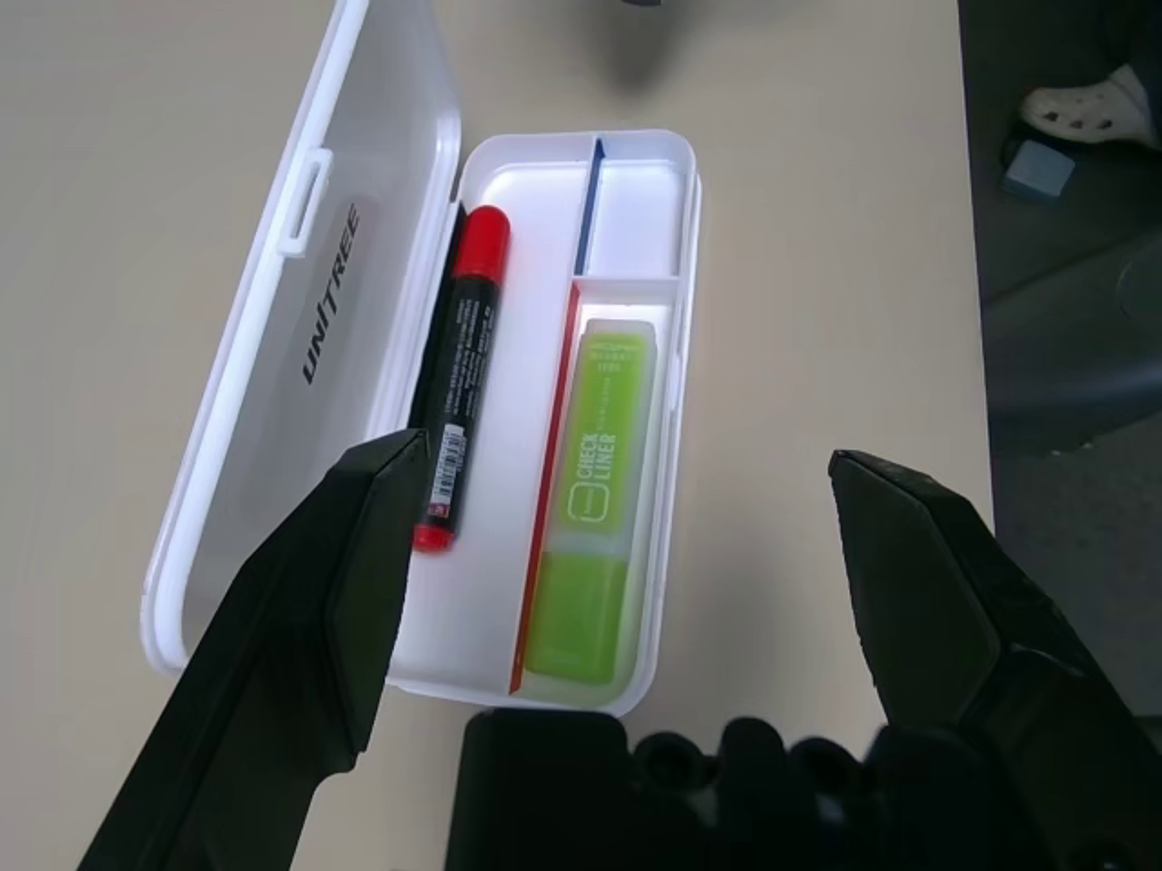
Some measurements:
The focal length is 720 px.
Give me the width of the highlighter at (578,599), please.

approximately 2.5 centimeters

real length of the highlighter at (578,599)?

approximately 11.1 centimeters

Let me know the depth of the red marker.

approximately 24.6 centimeters

